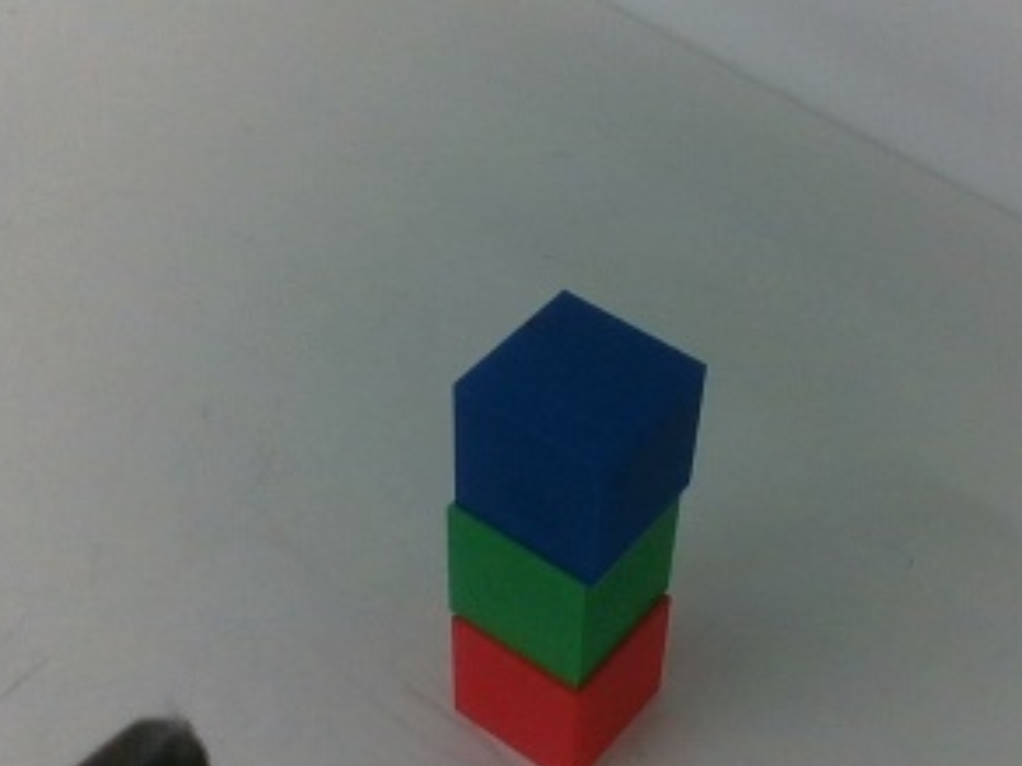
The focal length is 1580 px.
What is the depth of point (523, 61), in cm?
80.0
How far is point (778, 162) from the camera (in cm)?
75.4
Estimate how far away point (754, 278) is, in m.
0.693
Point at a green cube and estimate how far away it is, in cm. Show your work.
Position in the image: (561, 617)
Edge pixels: (453, 597), (663, 594)
Span in pixels = √((663 − 453)² + (597 − 594)²) = 210 px
Real span ≈ 6.5 cm
Distance = focal length × real span / span in pixels = 1580 × 6.5 / 210 = 48.9 cm
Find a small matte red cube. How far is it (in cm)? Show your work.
Position in the image: (561, 722)
Edge pixels: (460, 708), (655, 688)
Span in pixels = √((655 − 460)² + (708 − 688)²) = 196 px
Real span ≈ 6.4 cm
Distance = focal length × real span / span in pixels = 1580 × 6.4 / 196 = 51.6 cm
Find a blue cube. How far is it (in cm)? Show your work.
Position in the image: (575, 403)
Edge pixels: (510, 534), (635, 331)
Span in pixels = √((635 − 510)² + (534 − 331)²) = 238 px
Real span ≈ 6.7 cm
Distance = focal length × real span / span in pixels = 1580 × 6.7 / 238 = 44.5 cm
